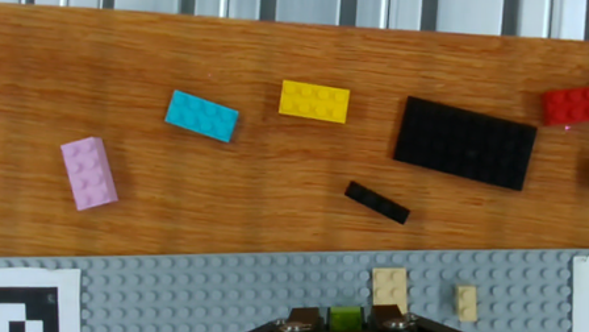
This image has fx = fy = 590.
> Along its longest axis, how long is the black block seen at <463, 142> (m)? Answer in JSON.
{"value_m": 0.062}
> Set the gripper width for the black block seen at <463, 142>: how wide is it (m)? Answer in JSON.
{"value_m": 0.030}
> I want to know how far the black block seen at <463, 142> is from the camera. Report lengths in m. Answer in JSON.
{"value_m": 0.284}
